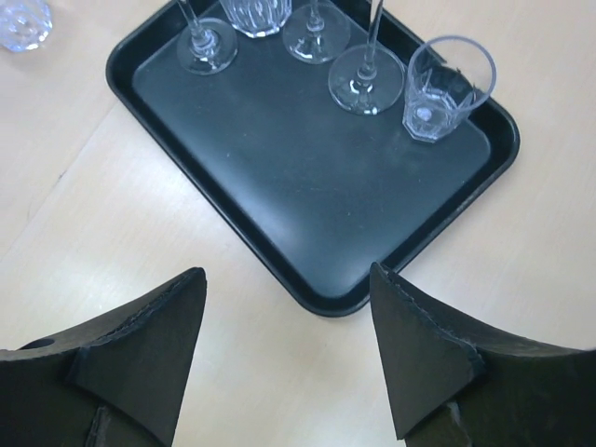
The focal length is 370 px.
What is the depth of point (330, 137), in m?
0.345
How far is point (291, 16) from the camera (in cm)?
37.1
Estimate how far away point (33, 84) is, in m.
0.389
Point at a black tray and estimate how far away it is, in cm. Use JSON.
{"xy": [328, 190], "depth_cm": 33.5}
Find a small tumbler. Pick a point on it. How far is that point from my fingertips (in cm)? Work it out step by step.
Where the fingertips would meet: at (286, 273), depth ~ 14.9 cm
Small tumbler: at (452, 70), depth ~ 31.0 cm
Forward = object depth - fingertip depth = 31.0 - 14.9 = 16.1 cm
Right of the fingertips ~ 13.5 cm
Down from the fingertips ~ -15.1 cm
Straight-line distance = sqrt(forward**2 + right**2 + down**2) = sqrt(16.1**2 + 13.5**2 + (-15.1)**2) = 25.9 cm
